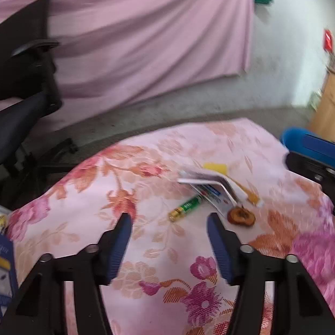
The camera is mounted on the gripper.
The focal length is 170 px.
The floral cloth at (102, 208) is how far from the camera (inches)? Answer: 5.5 inches.
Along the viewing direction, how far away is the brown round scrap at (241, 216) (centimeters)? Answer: 12.9 centimeters.
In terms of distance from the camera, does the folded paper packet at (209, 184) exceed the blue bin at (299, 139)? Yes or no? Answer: No.
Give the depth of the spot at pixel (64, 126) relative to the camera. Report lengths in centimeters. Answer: 78.9 centimeters.
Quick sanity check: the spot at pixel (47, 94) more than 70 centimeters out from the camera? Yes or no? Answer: No.
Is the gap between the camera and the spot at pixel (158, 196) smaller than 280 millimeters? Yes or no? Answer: Yes.
